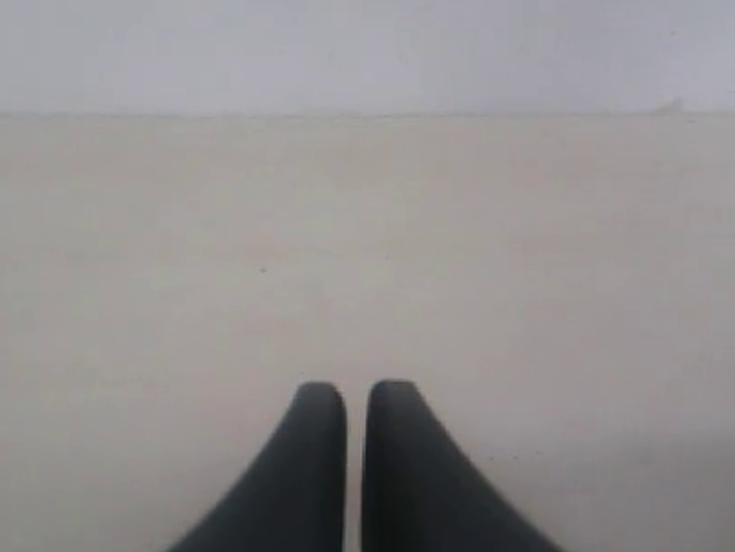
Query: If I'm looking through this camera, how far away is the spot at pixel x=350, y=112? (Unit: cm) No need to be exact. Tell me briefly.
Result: 72 cm.
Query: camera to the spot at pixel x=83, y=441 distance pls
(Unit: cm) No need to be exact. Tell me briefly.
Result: I'd say 40 cm.
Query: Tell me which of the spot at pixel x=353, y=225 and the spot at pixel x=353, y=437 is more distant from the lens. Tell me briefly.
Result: The spot at pixel x=353, y=225.
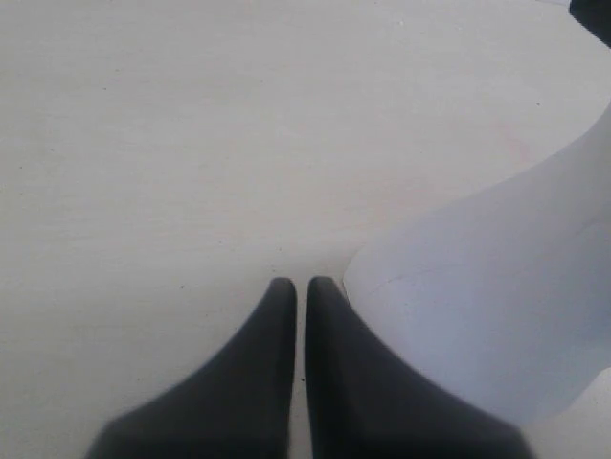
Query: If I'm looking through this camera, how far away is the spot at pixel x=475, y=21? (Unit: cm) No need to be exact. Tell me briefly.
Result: 63 cm.
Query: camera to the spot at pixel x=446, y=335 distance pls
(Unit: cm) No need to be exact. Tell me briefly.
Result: I'd say 27 cm.
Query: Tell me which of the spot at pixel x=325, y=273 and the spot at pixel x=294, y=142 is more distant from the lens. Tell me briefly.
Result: The spot at pixel x=294, y=142.
